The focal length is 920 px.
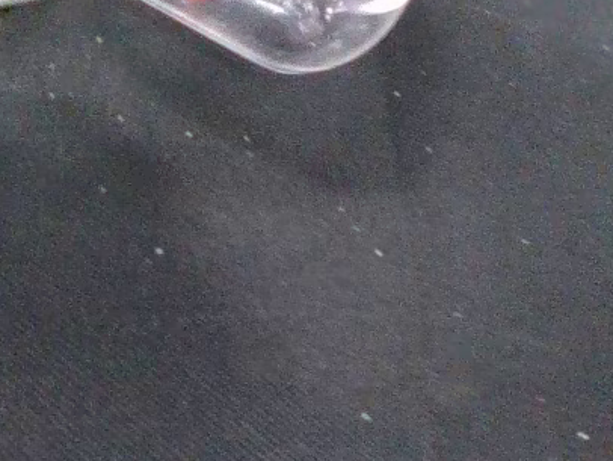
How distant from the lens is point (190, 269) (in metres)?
0.124

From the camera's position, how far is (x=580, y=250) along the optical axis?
0.148 meters

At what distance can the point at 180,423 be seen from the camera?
0.111m

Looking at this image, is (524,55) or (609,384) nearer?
(609,384)

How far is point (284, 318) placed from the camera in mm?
124

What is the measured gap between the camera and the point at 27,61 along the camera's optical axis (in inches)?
5.37

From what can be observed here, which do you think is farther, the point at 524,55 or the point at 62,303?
the point at 524,55

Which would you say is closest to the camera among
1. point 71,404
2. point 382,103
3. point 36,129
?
point 71,404

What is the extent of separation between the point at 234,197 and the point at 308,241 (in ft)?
0.041

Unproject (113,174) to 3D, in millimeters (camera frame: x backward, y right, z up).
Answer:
(-129, -27, 8)

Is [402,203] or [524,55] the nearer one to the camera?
[402,203]

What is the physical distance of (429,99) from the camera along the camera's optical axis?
15.9cm

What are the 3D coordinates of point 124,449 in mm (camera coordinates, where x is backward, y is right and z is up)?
(-107, -21, -26)

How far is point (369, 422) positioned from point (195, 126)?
0.052 meters

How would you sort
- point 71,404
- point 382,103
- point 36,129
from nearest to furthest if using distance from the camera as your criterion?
point 71,404 < point 36,129 < point 382,103

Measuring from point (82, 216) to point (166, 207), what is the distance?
12 mm

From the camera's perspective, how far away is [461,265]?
139 millimetres

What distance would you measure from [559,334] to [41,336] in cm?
7.3

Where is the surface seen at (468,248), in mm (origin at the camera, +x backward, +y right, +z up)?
(-141, 24, -3)

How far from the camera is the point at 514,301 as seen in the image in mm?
138

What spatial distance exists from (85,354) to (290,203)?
39mm

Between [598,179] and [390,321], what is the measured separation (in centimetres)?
5.2

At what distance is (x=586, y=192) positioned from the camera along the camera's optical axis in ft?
0.513
